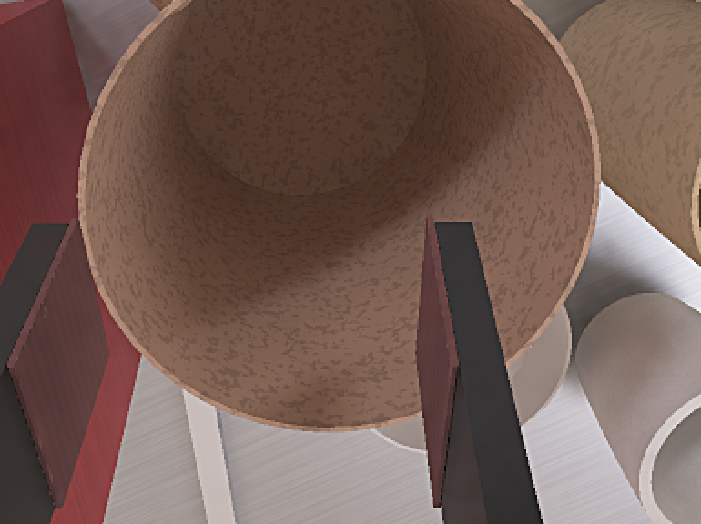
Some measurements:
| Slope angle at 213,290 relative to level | 87° |
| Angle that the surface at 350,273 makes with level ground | 87° |
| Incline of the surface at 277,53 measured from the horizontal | 0° |
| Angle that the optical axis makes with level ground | 64° |
